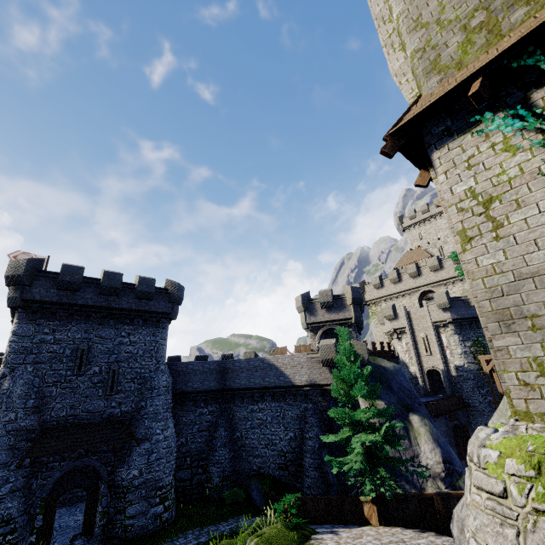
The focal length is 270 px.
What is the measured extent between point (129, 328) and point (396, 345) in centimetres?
3342

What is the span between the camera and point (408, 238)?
55438mm

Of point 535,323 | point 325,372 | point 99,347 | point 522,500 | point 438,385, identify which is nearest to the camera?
point 522,500

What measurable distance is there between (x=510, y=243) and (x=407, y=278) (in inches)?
1600

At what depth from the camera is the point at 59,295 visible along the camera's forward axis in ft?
62.4

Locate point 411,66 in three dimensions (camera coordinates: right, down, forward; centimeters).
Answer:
(335, -495, 655)

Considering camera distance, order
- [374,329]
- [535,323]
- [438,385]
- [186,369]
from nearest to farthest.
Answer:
[535,323]
[186,369]
[438,385]
[374,329]

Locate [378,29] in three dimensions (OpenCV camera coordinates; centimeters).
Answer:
(350, -802, 899)

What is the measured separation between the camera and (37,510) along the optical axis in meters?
15.5

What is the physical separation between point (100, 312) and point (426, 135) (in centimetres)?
2249

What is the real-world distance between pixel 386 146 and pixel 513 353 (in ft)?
14.7

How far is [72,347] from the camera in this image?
62.2 ft

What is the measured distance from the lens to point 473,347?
31500 mm

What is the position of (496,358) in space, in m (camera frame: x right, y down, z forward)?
(3.88, 1.50, 4.73)

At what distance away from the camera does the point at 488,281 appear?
4543 millimetres

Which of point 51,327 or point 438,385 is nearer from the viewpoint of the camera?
point 51,327

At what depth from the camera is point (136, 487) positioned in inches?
707

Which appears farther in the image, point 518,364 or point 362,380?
point 362,380

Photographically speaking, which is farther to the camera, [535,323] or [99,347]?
[99,347]

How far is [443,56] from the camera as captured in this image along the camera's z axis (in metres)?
5.91

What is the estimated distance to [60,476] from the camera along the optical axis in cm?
1733

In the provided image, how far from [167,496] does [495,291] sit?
23629mm

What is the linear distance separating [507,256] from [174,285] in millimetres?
23398
